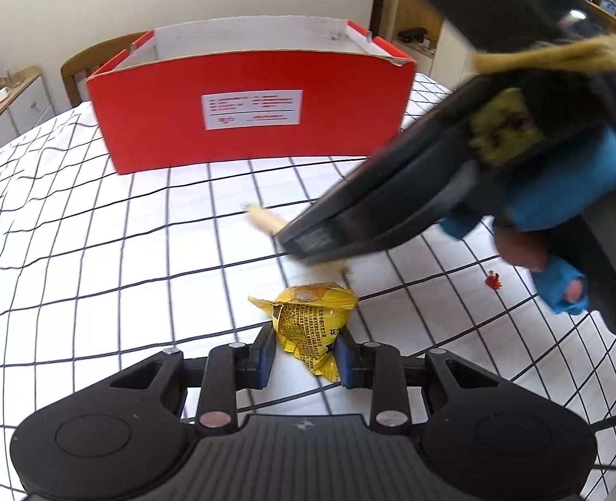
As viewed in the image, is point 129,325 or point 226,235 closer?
point 129,325

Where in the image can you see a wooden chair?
(91, 71)

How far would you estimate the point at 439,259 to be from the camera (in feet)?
0.712

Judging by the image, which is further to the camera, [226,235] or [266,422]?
[226,235]

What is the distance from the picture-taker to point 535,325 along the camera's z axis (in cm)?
18.4

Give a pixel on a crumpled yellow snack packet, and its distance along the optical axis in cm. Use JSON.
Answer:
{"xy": [309, 324], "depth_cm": 13.7}

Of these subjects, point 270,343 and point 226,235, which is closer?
point 270,343

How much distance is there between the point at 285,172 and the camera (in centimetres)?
26.4

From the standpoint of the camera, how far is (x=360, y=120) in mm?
253

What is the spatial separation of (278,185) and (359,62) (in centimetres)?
12.5

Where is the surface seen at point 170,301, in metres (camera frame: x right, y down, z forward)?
(-0.089, 0.032, 0.177)

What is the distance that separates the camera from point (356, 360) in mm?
101

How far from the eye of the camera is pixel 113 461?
38 mm

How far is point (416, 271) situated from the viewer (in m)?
0.208

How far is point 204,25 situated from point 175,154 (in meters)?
0.225

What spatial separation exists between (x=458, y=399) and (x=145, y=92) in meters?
0.267

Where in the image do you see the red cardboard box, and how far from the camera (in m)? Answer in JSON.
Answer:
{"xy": [247, 112], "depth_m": 0.229}

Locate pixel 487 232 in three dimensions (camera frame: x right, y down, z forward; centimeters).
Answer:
(16.6, -1.8, 24.2)

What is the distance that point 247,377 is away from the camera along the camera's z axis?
0.096 metres

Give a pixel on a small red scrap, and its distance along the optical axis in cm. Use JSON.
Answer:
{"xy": [493, 279], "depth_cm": 20.0}

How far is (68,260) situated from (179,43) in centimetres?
32.3
